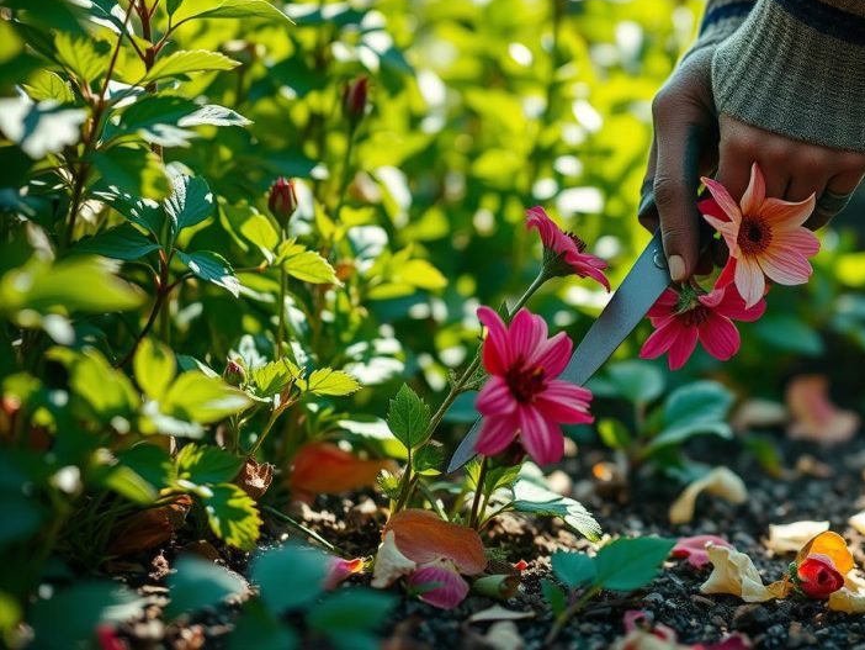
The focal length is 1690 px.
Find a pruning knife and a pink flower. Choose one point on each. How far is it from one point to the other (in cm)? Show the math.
Pruning knife: pixel (600, 329), depth ≈ 70.4 cm
Pink flower: pixel (526, 387), depth ≈ 65.0 cm
Gap across the image ≈ 3.5 cm
Depth gap = 70.4 − 65.0 = 5.4 cm
Straight-line distance = √(gap across the image² + depth gap²) = √(3.5² + 5.4²) = 6.4 cm
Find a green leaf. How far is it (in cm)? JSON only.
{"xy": [247, 11], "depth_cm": 67.6}
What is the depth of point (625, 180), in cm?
99.3
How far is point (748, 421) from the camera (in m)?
1.045
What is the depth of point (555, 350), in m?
0.655
